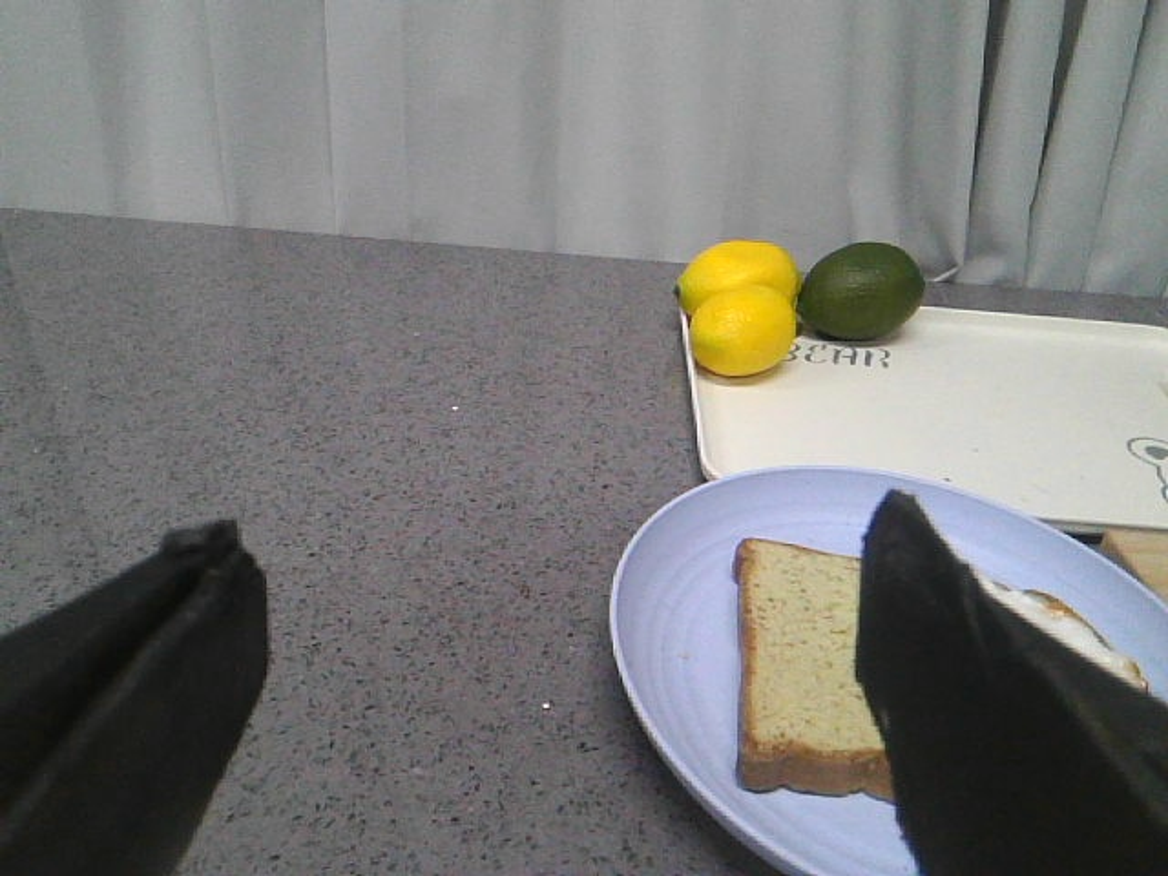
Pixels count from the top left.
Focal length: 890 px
Prompt: What is the depth value of the bread at 809,738? Give it in m. Format: JSON
Response: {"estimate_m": 0.295}

Prompt: Does a 0.041 meters opening suffice to grasp the lime at 862,292 across its width? Format: JSON
Response: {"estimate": false}

Prompt: Give the depth of the plate at 676,592 relative to the camera. Give it in m. Format: JSON
Response: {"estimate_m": 0.375}

Prompt: what is distance of the lime at 862,292 to the camera
Give it in m. Format: JSON
Response: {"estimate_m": 0.601}

